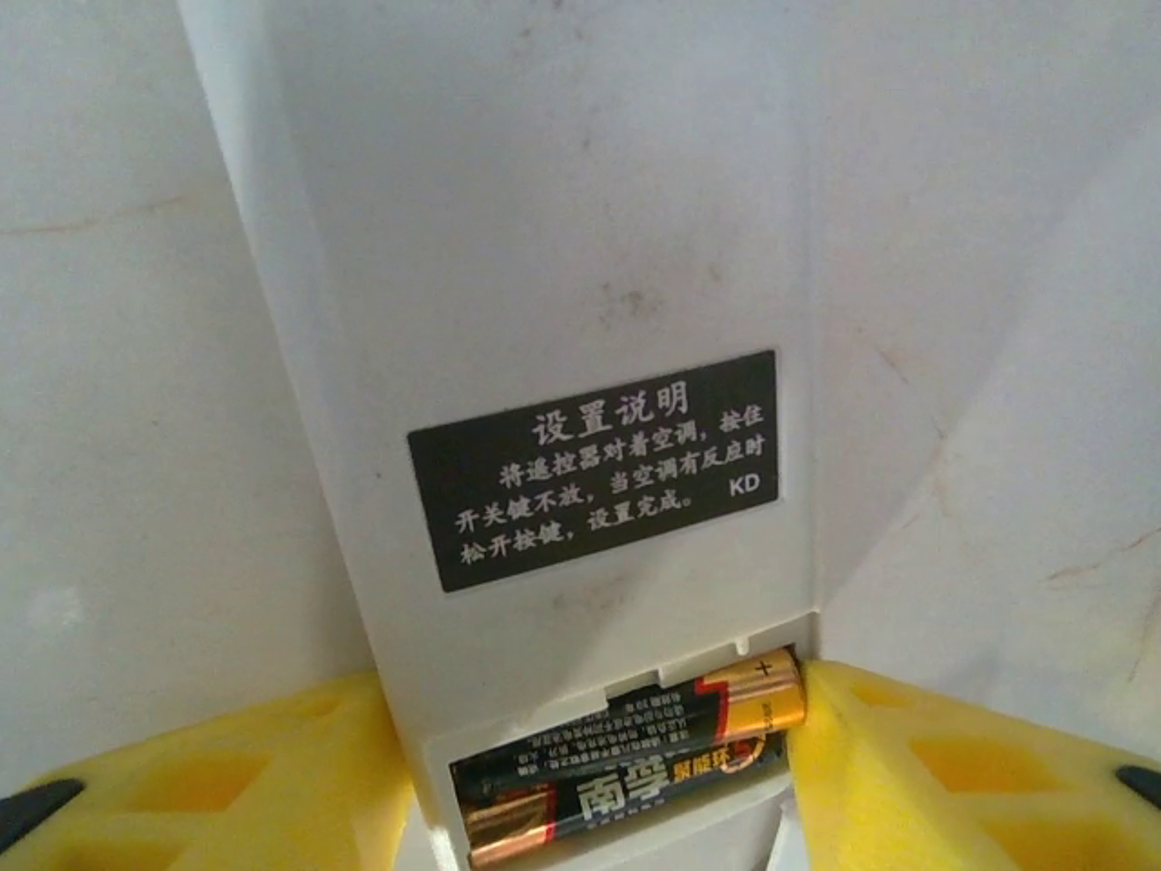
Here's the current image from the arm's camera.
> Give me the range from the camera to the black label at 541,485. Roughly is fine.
about 7 centimeters
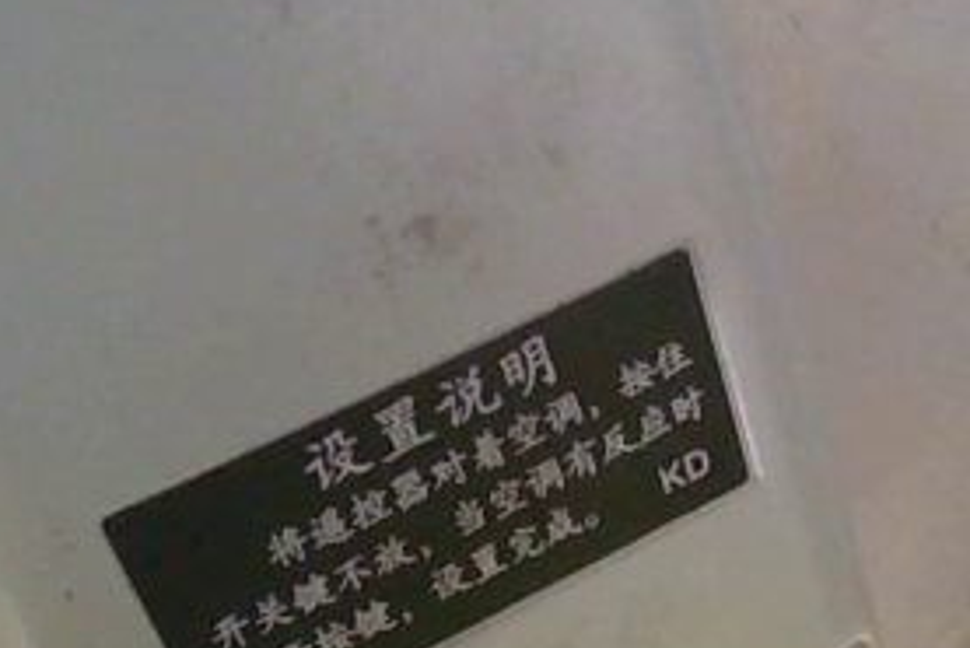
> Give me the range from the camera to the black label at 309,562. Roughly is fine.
about 8 centimeters
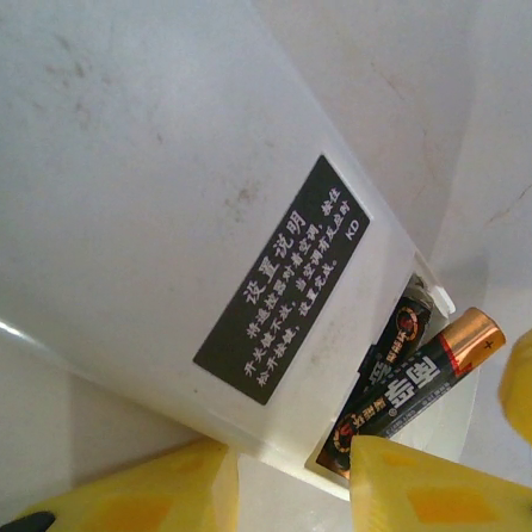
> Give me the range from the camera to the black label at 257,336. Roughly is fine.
about 7 centimeters
